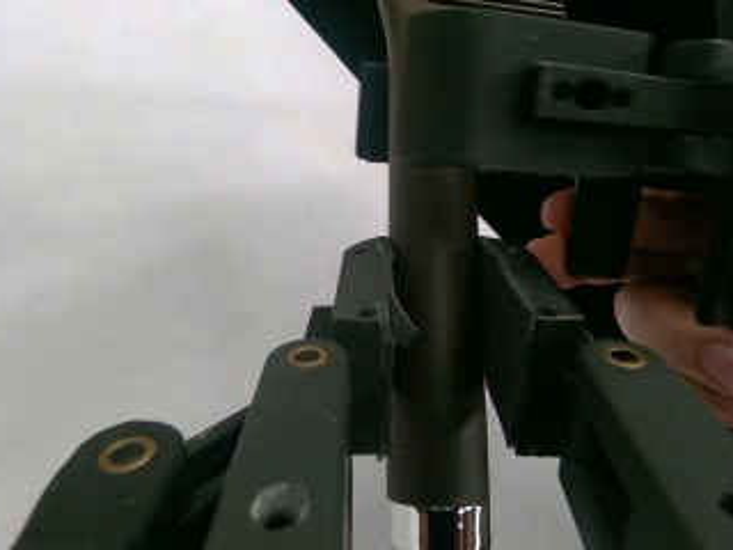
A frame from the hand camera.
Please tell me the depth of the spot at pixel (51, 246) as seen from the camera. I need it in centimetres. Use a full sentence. The spot at pixel (51, 246) sits 16 centimetres from the camera.
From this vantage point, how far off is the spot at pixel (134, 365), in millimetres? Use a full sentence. The distance from the camera to the spot at pixel (134, 365) is 151 millimetres.
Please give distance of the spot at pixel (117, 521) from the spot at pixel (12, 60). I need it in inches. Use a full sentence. The estimated distance from the spot at pixel (12, 60) to the spot at pixel (117, 521) is 8 inches.
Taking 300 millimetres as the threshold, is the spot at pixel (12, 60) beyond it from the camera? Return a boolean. false
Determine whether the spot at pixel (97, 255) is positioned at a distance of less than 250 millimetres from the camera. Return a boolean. true
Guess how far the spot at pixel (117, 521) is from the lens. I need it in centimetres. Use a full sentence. The spot at pixel (117, 521) is at a depth of 5 centimetres.
